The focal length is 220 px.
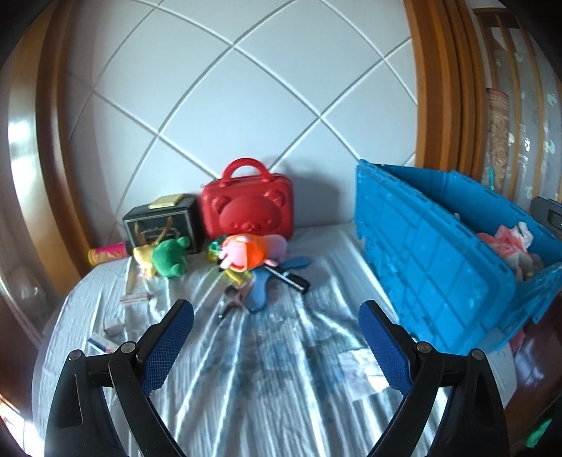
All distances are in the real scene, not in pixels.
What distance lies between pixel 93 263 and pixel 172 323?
2.998ft

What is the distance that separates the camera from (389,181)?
0.393 metres

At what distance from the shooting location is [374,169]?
47.2cm

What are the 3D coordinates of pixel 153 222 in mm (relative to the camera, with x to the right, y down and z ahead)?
(-415, -58, 641)

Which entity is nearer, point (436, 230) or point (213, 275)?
point (436, 230)

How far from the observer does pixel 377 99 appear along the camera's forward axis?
0.647 m

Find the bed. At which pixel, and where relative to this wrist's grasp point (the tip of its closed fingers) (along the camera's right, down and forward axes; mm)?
(267,369), offset (-19, 212, 232)

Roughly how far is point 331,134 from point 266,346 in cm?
70.9

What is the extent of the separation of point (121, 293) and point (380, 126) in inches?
43.56

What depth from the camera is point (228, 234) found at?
2.197 ft

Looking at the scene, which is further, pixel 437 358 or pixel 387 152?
pixel 387 152

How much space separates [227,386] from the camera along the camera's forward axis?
1.077ft

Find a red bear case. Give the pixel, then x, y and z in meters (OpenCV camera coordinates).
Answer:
(248,207), at (-0.086, -0.095, 0.631)

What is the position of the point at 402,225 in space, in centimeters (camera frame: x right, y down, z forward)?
(22.2, -2.5, 33.8)

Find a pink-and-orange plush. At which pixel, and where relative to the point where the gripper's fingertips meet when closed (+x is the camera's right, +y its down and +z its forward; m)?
(246, 255), offset (-0.074, 0.001, 0.383)

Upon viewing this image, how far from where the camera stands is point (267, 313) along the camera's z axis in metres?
0.489

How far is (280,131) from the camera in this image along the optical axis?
68.4cm

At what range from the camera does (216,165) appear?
713 millimetres

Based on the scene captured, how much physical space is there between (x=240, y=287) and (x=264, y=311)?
0.109 metres

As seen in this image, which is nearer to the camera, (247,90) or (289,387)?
(289,387)

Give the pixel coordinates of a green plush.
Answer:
(172, 257)

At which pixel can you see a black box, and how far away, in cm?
[162, 224], 65.0 cm

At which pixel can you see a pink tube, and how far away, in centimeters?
[107, 253], 66.5 centimeters
